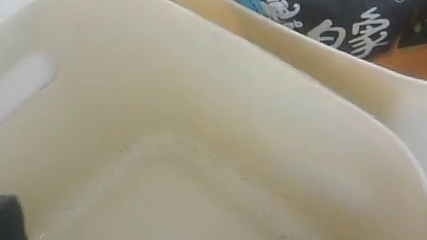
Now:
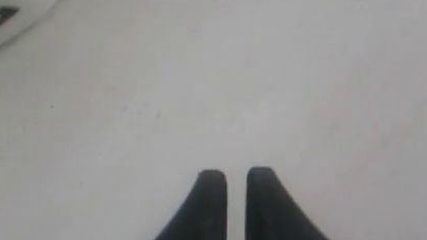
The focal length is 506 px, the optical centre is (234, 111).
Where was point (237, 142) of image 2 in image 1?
out of view
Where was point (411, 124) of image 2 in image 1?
out of view
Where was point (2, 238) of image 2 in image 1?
out of view
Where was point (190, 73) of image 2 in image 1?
out of view
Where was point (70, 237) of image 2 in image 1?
out of view
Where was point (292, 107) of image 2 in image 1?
out of view
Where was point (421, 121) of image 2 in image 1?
out of view
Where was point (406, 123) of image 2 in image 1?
out of view
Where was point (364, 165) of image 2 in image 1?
out of view
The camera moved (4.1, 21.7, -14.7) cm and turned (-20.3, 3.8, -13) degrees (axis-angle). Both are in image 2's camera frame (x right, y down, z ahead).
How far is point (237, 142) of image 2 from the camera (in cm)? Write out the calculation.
Same point in image 1: out of view, so can't triangulate
Depth ≈ 39.8 cm
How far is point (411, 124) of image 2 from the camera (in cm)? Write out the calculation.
Same point in image 1: out of view, so can't triangulate
Depth ≈ 39.0 cm
